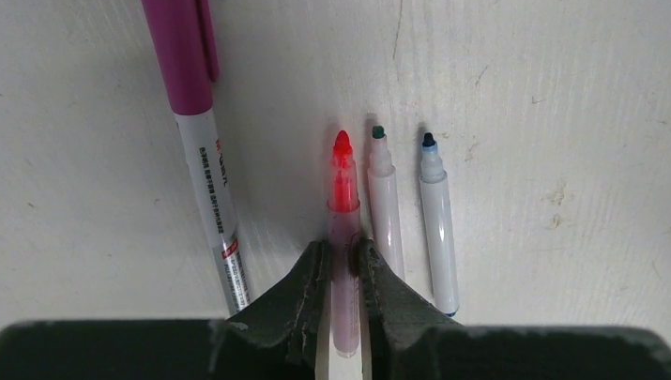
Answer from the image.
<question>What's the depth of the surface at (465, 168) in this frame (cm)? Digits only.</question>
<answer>13.6</answer>
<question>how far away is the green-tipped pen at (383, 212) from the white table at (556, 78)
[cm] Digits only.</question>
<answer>6.7</answer>
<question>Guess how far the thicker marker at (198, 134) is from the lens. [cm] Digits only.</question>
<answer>11.0</answer>
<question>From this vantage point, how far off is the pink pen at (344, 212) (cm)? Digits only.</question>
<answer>13.4</answer>
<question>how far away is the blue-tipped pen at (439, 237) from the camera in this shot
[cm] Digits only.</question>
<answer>14.8</answer>
